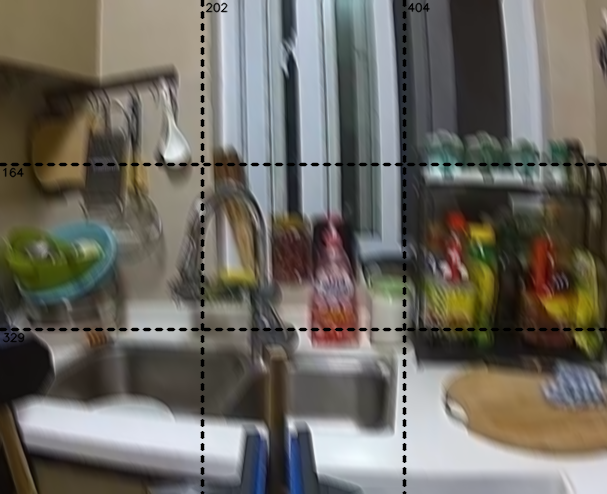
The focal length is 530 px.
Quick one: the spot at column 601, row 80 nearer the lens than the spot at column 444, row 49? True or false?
True.
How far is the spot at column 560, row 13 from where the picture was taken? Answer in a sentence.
The distance from the camera to the spot at column 560, row 13 is 1.030 m.
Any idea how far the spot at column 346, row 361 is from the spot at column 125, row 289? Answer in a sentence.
Measured point to point, the spot at column 346, row 361 and the spot at column 125, row 289 are 0.601 m apart.
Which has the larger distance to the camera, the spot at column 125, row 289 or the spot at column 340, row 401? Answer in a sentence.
Of the spot at column 125, row 289 and the spot at column 340, row 401, the more distant from the viewpoint is the spot at column 125, row 289.
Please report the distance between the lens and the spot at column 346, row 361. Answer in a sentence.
The distance between the lens and the spot at column 346, row 361 is 1.051 m.
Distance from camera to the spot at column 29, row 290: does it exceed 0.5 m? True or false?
True.
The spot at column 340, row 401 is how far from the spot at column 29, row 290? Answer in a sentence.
The spot at column 29, row 290 and the spot at column 340, row 401 are 0.712 m apart.
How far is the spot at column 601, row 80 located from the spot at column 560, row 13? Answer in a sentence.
Taking depth into account, the spot at column 601, row 80 and the spot at column 560, row 13 are 0.210 m apart.
